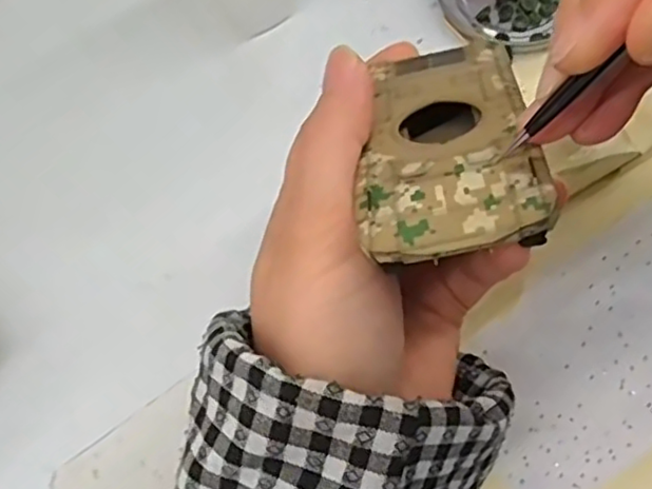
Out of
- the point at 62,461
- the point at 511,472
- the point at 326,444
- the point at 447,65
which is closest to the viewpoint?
the point at 326,444

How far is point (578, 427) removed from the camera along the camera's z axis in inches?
10.50

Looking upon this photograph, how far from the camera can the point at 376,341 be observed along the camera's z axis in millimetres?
174

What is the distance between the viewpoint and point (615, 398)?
0.880ft

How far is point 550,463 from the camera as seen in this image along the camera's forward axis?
264mm

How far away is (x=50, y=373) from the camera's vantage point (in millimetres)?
310

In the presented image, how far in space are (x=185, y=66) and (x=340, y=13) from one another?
79 millimetres

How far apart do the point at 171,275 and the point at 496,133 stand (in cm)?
18.0

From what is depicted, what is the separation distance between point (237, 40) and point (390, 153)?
181 millimetres

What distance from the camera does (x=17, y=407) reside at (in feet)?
1.007

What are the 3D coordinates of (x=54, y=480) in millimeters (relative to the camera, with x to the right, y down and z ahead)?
(-107, 96, 294)

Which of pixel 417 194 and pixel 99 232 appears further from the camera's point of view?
pixel 99 232

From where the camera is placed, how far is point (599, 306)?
280 mm

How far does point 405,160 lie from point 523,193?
0.117 feet

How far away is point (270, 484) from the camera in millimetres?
166

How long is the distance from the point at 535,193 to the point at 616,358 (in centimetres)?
14.8

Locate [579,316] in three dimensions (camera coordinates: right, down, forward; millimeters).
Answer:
(110, 31, 280)

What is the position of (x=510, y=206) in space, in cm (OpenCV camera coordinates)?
(4.5, -0.9, 16.0)

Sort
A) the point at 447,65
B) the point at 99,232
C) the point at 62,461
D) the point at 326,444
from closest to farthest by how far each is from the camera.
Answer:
the point at 326,444, the point at 447,65, the point at 62,461, the point at 99,232

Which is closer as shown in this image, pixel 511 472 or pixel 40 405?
pixel 511 472

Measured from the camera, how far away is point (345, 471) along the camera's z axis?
0.159m

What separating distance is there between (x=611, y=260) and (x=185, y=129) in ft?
0.675

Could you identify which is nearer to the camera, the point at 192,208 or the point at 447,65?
the point at 447,65
